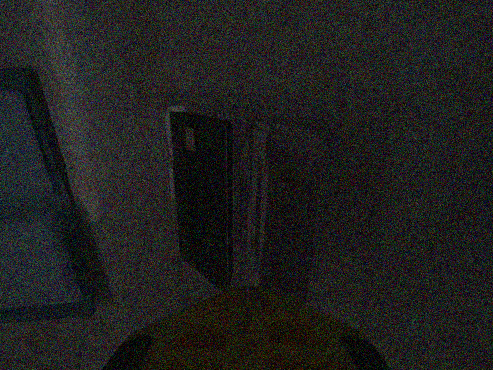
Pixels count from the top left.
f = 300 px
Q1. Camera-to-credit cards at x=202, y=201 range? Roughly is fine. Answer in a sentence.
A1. The camera is 6 in from the credit cards at x=202, y=201.

